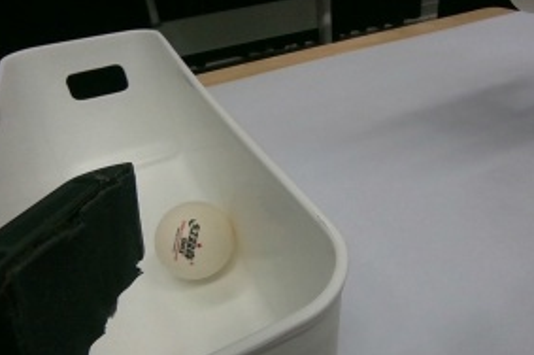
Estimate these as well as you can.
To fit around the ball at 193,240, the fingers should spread 38 millimetres.
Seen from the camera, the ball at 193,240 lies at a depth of 198 millimetres.
